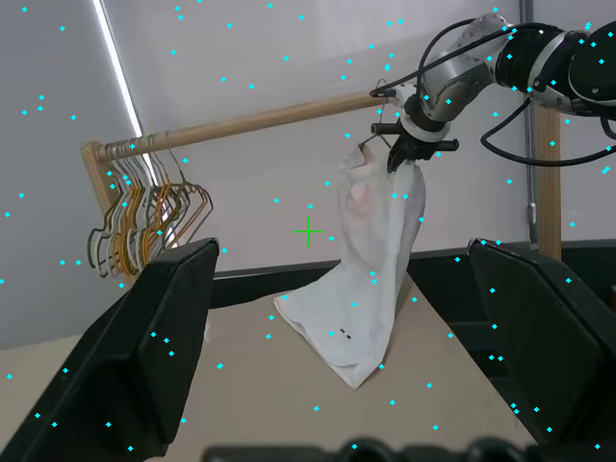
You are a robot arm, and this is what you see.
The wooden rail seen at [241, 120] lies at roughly 68.6 cm from the camera.
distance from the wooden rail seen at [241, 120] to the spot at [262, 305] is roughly 33.6 cm
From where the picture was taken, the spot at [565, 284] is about 7.2 cm away.
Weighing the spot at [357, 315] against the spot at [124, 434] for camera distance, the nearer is the spot at [124, 434].
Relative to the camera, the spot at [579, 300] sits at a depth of 6.8 cm.
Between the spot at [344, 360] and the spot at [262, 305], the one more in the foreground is the spot at [344, 360].
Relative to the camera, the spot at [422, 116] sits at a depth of 46.3 cm.
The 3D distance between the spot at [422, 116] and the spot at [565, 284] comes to 42.8 cm.
